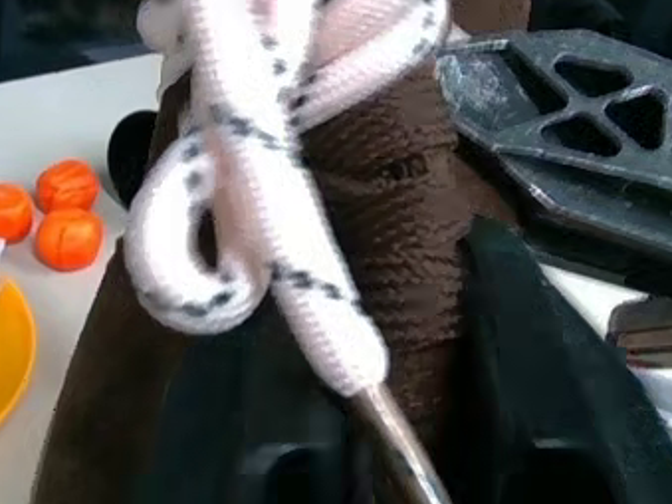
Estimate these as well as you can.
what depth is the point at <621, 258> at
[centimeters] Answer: Roughly 10.2 cm
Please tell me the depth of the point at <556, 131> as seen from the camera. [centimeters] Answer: Roughly 9.6 cm
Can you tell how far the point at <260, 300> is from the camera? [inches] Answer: Roughly 2.6 in
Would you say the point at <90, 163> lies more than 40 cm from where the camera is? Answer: Yes
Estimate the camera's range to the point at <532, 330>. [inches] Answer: Roughly 2.7 in
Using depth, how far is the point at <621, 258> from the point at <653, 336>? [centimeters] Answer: Roughly 3.6 cm
